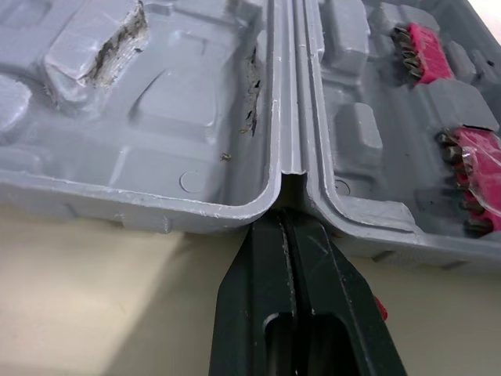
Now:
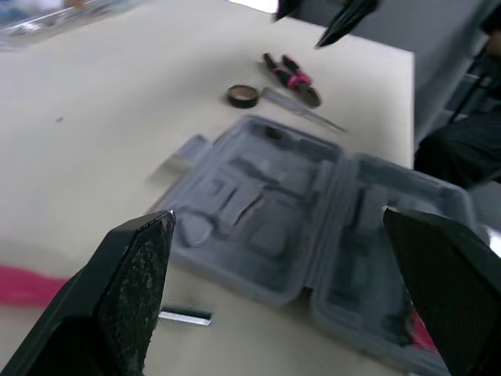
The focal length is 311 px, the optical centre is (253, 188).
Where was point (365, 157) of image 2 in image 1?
out of view
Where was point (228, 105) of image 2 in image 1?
out of view
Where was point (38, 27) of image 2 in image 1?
out of view
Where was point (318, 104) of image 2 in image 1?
out of view
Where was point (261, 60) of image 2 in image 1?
out of view
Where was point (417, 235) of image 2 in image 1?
on the gripper
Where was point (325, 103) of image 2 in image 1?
out of view
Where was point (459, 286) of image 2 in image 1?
on the gripper
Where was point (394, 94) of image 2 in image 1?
out of view
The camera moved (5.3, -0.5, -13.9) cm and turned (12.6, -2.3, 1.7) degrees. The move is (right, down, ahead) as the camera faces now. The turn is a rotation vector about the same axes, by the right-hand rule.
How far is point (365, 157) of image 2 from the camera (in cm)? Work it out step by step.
Match in image 1: out of view, so can't triangulate
Estimated depth ≈ 32.0 cm
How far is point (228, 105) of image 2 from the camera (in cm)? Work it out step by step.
Match in image 1: out of view, so can't triangulate
Estimated depth ≈ 39.3 cm
